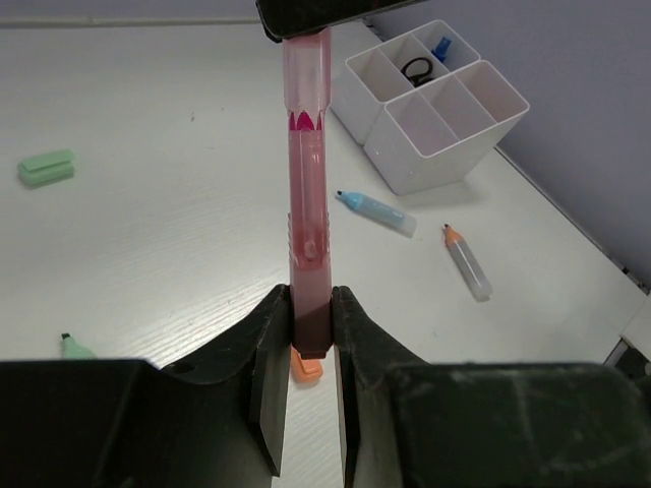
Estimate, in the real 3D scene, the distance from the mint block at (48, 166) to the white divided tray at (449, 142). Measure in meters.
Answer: Approximately 0.419 meters.
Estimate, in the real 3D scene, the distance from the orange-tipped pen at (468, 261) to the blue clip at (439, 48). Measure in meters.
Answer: Approximately 0.298 meters.
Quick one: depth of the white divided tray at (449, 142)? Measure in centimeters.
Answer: Close to 47.7 centimeters.
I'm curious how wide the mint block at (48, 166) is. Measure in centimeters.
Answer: 2.6 centimeters
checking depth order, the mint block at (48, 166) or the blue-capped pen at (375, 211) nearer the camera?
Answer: The nearer one is the mint block.
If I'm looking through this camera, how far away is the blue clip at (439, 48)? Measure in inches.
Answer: Roughly 21.2 inches.
